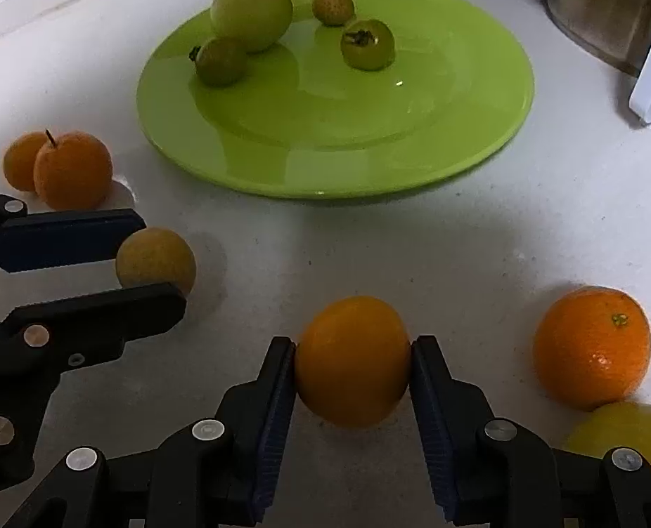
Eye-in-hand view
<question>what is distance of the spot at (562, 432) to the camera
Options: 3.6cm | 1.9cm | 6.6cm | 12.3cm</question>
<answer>12.3cm</answer>
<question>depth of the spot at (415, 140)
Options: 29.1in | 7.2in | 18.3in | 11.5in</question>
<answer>7.2in</answer>
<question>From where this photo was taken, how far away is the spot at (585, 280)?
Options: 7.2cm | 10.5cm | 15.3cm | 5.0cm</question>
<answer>15.3cm</answer>
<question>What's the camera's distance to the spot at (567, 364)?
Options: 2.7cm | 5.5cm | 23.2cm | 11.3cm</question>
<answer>11.3cm</answer>
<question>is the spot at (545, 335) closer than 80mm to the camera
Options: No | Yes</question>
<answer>No</answer>
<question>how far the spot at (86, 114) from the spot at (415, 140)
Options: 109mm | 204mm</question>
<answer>204mm</answer>
